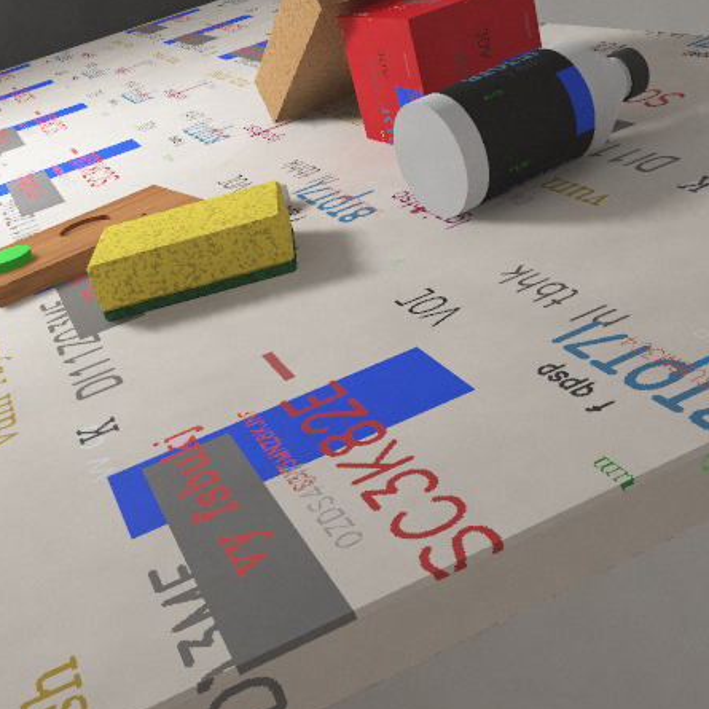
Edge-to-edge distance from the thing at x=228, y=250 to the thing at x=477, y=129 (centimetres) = 7.1 centimetres
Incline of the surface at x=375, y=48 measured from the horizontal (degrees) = 90 deg
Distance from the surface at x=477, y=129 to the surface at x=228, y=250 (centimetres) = 15.0 centimetres
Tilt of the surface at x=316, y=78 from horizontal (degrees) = 31 deg
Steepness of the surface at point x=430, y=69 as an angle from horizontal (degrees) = 90 deg
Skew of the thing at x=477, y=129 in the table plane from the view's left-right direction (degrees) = 32 deg
